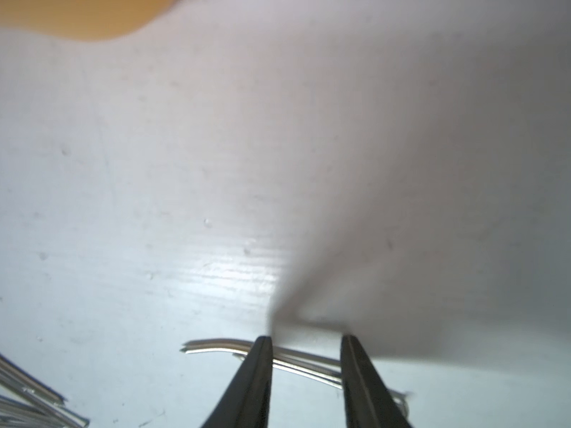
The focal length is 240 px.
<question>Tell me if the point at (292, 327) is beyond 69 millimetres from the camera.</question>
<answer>Yes.</answer>
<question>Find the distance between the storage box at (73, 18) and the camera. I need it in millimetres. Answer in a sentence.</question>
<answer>Along the camera's viewing axis, the storage box at (73, 18) is 80 millimetres out.</answer>
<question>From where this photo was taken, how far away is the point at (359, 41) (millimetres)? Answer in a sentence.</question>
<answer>The distance from the camera to the point at (359, 41) is 66 millimetres.</answer>
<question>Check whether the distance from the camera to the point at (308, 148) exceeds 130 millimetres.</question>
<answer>No.</answer>
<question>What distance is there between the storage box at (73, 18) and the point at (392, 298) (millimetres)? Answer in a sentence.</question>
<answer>The real-world distance between the storage box at (73, 18) and the point at (392, 298) is approximately 137 millimetres.</answer>
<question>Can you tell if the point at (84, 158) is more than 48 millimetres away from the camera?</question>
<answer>Yes.</answer>
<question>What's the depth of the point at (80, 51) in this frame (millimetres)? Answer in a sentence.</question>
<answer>In this image, the depth of the point at (80, 51) is roughly 83 millimetres.</answer>
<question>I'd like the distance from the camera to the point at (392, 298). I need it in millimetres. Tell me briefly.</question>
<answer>The camera depth at the point at (392, 298) is 87 millimetres.</answer>
